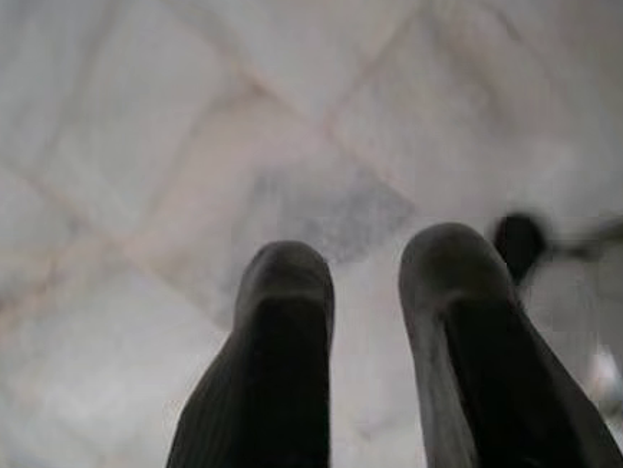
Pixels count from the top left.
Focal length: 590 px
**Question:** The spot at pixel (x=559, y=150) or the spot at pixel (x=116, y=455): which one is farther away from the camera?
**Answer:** Comparing how far the spot at pixel (x=559, y=150) and the spot at pixel (x=116, y=455) are from the camera, the farther is the spot at pixel (x=116, y=455).

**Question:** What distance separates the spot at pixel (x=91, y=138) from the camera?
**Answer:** The spot at pixel (x=91, y=138) appears at a camera distance of 689 mm.

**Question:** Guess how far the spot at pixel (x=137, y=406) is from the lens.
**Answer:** From the viewpoint of this photo, the spot at pixel (x=137, y=406) is 720 mm away.

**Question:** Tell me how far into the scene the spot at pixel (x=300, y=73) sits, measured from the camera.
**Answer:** The spot at pixel (x=300, y=73) has a depth from the camera of 638 mm.

